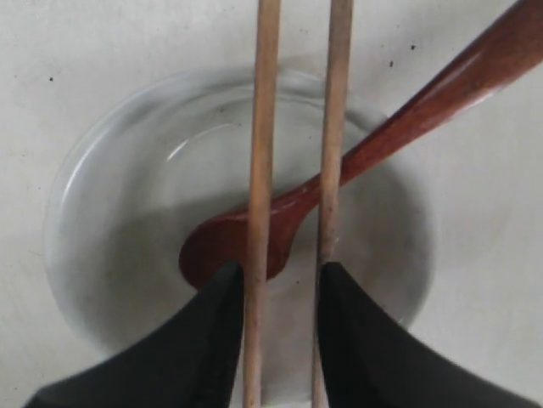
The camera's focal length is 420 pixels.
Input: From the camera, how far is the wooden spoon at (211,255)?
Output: Approximately 17.6 cm
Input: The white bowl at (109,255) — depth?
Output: Approximately 15.8 cm
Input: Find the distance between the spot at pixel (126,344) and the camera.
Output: Approximately 15.6 cm
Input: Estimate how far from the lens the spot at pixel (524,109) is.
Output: Approximately 18.0 cm
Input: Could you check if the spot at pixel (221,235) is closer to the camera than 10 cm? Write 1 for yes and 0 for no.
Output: 0
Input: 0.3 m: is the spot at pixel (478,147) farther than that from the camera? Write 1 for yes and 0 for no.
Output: 0
